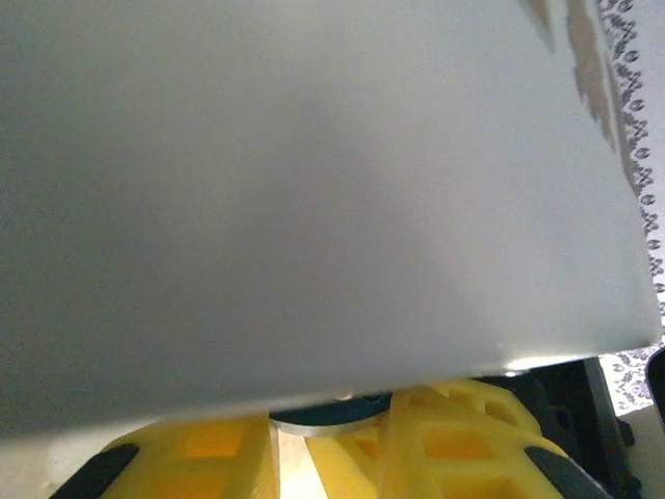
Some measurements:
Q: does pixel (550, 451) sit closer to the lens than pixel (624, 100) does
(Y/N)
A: Y
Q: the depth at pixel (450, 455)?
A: 0.072 m
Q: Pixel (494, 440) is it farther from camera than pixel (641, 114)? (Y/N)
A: N
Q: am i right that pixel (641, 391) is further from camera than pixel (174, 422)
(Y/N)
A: Y
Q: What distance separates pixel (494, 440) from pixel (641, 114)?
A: 0.606 m
